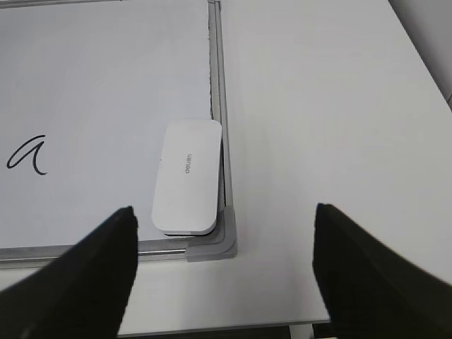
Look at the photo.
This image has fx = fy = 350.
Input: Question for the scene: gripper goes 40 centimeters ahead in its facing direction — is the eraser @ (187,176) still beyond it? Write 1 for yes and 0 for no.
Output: 0
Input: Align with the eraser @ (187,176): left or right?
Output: Left
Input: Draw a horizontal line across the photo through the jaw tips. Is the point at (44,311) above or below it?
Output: Below
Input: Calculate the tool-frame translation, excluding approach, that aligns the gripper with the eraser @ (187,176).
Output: Left: 3.3 centimeters; down: 8.8 centimeters
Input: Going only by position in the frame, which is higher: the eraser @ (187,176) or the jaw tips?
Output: The eraser @ (187,176)
